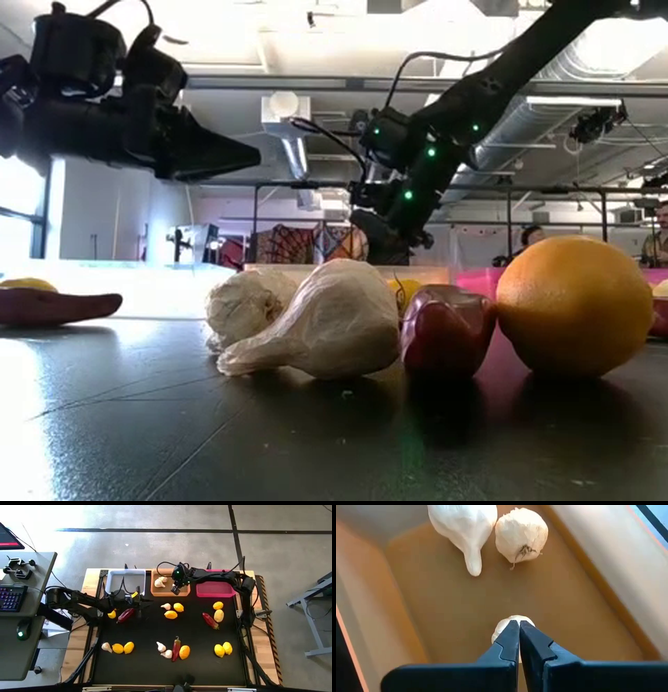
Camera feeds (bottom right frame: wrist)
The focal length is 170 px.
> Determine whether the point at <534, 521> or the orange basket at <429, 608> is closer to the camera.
point at <534, 521>
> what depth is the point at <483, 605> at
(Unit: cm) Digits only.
15.7
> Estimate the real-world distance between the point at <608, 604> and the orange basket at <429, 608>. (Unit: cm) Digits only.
16.8
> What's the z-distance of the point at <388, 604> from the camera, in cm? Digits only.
15.1
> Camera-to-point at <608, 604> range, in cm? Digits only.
15.9
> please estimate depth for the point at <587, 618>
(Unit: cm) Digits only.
15.7
